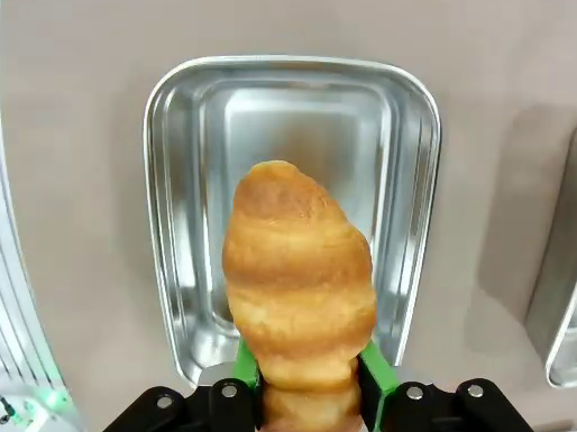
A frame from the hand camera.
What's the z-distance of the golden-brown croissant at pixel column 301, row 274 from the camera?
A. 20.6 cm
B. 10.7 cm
B
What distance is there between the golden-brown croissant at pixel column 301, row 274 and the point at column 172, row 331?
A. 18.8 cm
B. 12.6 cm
B
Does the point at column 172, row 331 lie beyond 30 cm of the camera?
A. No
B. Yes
A
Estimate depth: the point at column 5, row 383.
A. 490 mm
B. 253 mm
A
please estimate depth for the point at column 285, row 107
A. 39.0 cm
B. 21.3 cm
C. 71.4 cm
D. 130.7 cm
B
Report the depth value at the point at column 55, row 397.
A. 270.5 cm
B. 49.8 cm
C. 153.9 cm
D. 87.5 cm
B
